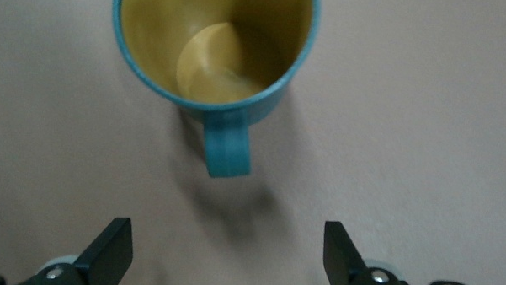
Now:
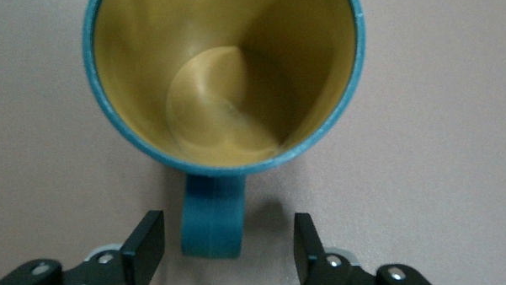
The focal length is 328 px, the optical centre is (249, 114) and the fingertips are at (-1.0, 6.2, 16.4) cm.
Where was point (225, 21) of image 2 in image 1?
[216, 1]
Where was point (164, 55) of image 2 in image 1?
[172, 35]
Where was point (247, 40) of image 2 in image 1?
[236, 15]
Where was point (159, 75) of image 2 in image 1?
[169, 52]
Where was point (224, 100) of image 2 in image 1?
[224, 68]
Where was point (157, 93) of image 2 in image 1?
[169, 68]
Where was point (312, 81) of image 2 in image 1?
[292, 39]
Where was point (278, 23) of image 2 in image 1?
out of view
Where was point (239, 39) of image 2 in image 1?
[229, 15]
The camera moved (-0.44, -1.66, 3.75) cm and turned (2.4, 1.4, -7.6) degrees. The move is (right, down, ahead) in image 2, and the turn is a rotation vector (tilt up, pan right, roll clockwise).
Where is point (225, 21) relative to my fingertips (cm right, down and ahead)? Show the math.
Match in image 1: (216, 1)
Lens distortion: small
With the camera's turn undone = (216, 1) rotated by (-2.4, -1.4, 7.6) degrees = (223, 12)
Disparity in y = 12 - 21 = -9 px, too small to triangulate
Depth by eye ≈ 16.2 cm
Right of the camera = (x - centre x) × depth / focal length = (225 - 249) × 16.2 / 328 = -1.2 cm
Down from the camera = (y - centre y) × depth / focal length = (21 - 114) × 16.2 / 328 = -4.6 cm
Offset = (right, down, depth) - fingertips = (-1.2, -4.6, 16.2) - (-1.0, 6.2, 16.4) = (-0.2, -10.8, -0.2) cm
Would the fingertips close on that exact spot? no
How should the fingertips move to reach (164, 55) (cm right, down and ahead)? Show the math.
Match in image 1: (172, 35)
Lens distortion: small
With the camera's turn undone = (172, 35) rotated by (-2.4, -1.4, 7.6) degrees = (175, 39)
Disparity in y = 39 - 55 = -16 px
Pixels from centre = 39 - 114 = -75 px
Depth = (focal length × move down - pixels from centre × move ahead) / disparity = (328 × (-1.66) - (-75) × 3.75) / (-16) = (-544.48 - (-281.25)) / (-16) = -263.23 / (-16) = 16.5 cm
Right of the camera = (x - centre x) × depth / focal length = (164 - 249) × 16.5 / 328 = -4.3 cm
Down from the camera = (y - centre y) × depth / focal length = (55 - 114) × 16.5 / 328 = -3.0 cm
Offset = (right, down, depth) - fingertips = (-4.3, -3.0, 16.5) - (-1.0, 6.2, 16.4) = (-3.3, -9.2, 0.1) cm
Would the fingertips close on that exact spot? no
